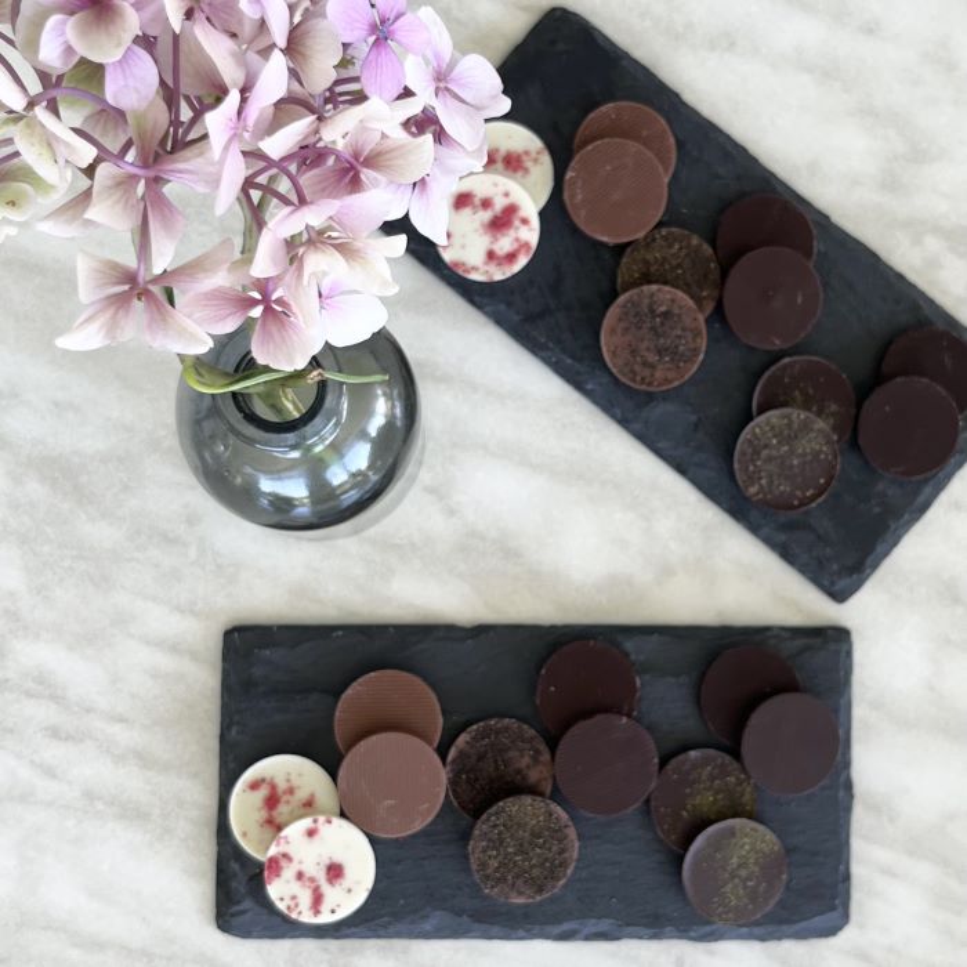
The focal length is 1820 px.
- the round chocolate piece at pixel (391,785) grasp width: 3.5 centimetres.
- the matcha chocolate disc at pixel (498,766) est. width: 3.5 centimetres.
- distance from camera to the matcha chocolate disc at pixel (498,766): 59.5 centimetres.
- Euclidean the textured chocolate disc at pixel (387,709)–the matcha chocolate disc at pixel (498,766): 4.1 centimetres.
- the rectangular slate tray at pixel (488,687) depth (from camera): 60.1 centimetres.
